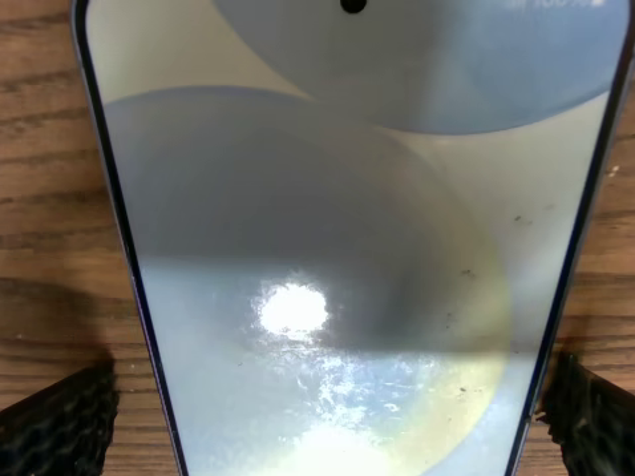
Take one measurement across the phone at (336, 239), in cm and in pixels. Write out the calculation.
Actual size ≈ 7.8 cm
Opposite edges: (122, 239), (581, 239)
Size in the image = 581 − 122 = 459 px
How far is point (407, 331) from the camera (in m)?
0.081
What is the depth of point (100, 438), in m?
0.088
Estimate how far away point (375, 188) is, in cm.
6.8
